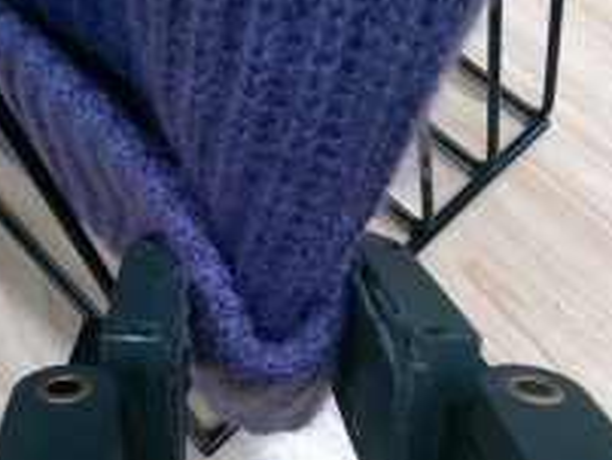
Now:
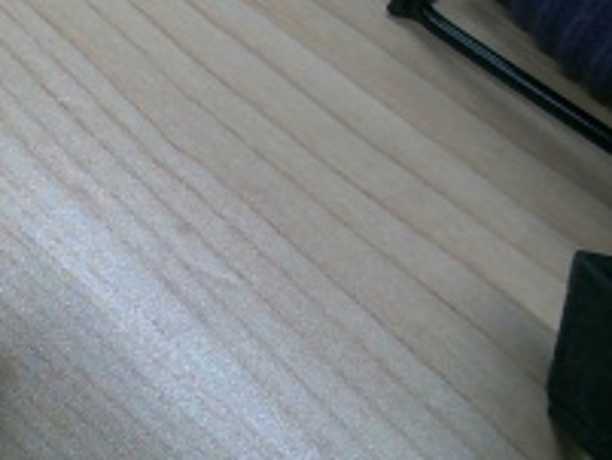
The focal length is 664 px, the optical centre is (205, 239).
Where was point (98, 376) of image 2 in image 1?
out of view
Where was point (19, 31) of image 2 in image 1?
out of view
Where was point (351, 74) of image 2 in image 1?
out of view
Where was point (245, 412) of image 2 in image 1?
out of view
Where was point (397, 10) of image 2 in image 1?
out of view
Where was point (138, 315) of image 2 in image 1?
out of view
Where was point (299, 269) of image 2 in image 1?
out of view
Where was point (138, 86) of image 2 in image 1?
out of view
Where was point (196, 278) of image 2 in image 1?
out of view
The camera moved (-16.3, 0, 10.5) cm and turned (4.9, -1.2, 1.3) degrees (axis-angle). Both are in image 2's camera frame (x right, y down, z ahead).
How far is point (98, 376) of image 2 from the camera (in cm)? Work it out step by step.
Match in image 1: out of view, so can't triangulate
Depth by eye ≈ 10.0 cm
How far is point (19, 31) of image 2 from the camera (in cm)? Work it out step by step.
Match in image 1: out of view, so can't triangulate
Depth by eye ≈ 13.4 cm
